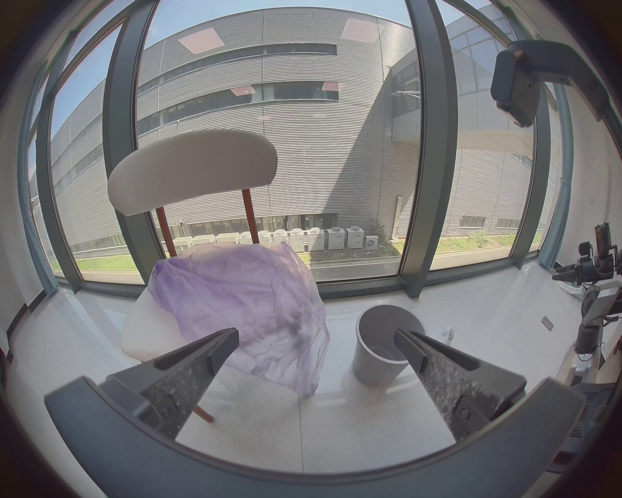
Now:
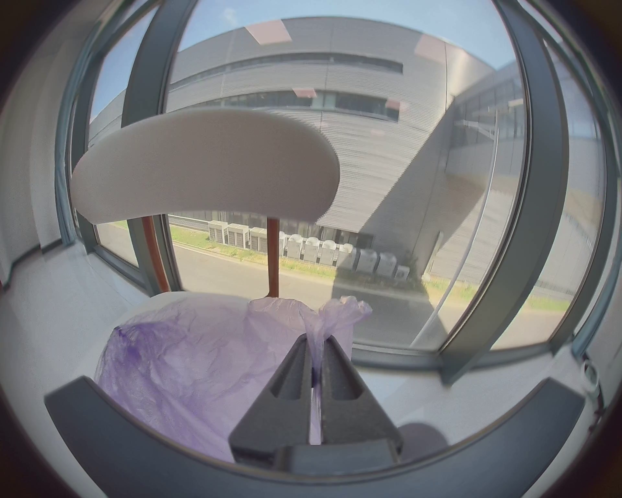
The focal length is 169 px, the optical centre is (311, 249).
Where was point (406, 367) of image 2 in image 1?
[373, 289]
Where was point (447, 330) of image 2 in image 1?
[397, 253]
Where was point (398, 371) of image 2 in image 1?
[369, 294]
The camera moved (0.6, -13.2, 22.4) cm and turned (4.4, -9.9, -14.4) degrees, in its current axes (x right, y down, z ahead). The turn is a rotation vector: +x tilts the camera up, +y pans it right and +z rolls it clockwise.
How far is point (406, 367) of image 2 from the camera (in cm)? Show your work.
In image 1: (373, 289)
Lens distortion: too large to triangulate
Depth ≈ 58.5 cm
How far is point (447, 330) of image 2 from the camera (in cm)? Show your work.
In image 1: (397, 253)
Lens distortion: too large to triangulate
Depth ≈ 58.6 cm
